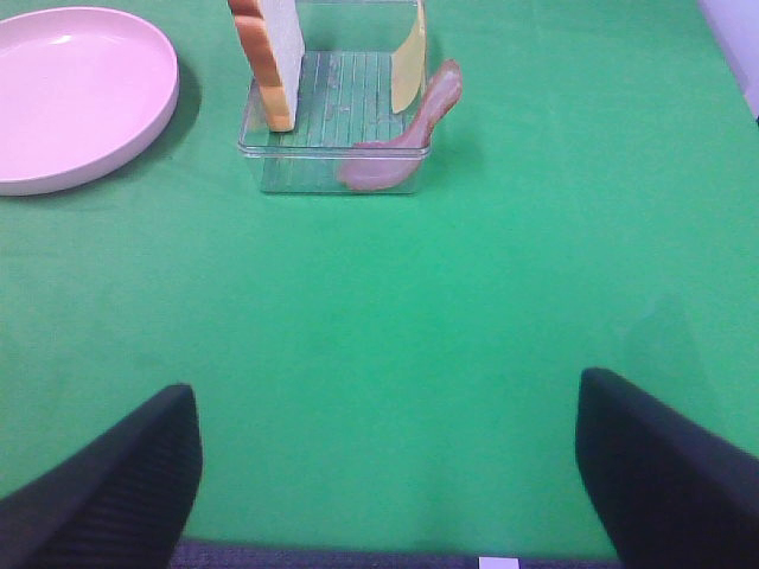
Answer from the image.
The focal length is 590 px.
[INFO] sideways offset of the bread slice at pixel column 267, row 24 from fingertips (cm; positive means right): -6.8
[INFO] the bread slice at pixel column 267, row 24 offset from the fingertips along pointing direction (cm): 33.1
